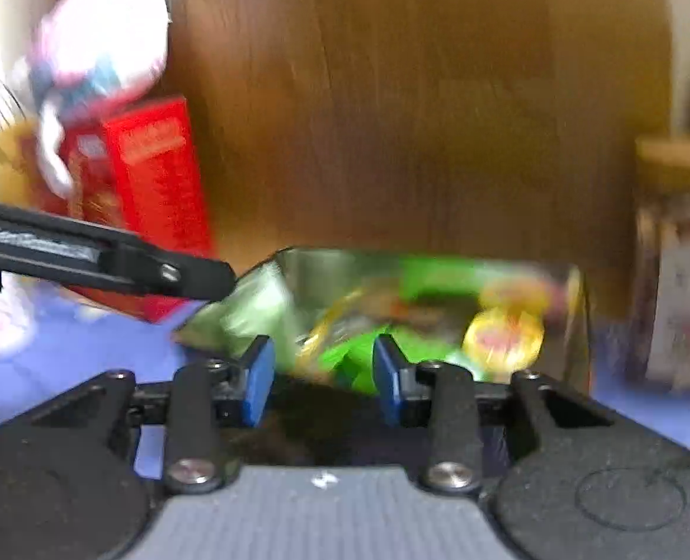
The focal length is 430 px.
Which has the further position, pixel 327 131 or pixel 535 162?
pixel 327 131

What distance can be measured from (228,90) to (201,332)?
0.855 ft

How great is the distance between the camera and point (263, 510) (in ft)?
0.166

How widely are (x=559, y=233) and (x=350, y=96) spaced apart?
20.4cm

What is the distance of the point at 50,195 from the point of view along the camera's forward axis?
1.220 ft

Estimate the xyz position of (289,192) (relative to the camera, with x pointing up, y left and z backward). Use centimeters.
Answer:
(8.3, 5.3, -41.1)

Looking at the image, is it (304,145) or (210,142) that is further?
(210,142)

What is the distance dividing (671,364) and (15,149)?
65.0 cm

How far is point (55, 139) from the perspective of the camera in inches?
11.36

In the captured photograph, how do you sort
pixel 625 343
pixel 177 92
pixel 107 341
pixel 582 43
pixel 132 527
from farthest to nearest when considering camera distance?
pixel 177 92 → pixel 107 341 → pixel 625 343 → pixel 582 43 → pixel 132 527

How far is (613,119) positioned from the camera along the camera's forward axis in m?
0.257

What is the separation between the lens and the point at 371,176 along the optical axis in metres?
0.369

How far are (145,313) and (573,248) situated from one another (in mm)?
384

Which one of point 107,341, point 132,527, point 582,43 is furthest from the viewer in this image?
point 107,341

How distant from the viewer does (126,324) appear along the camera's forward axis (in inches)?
14.77

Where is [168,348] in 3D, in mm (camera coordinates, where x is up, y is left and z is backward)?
(-59, 145, -340)

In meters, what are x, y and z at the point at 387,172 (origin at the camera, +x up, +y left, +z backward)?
(0.090, -0.036, -0.360)

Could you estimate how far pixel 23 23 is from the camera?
0.441 meters

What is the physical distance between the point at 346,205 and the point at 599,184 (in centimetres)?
22.1

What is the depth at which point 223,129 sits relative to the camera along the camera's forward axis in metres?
0.403

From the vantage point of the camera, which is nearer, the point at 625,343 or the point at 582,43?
the point at 582,43

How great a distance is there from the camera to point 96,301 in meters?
0.411

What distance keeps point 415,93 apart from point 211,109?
0.681 ft
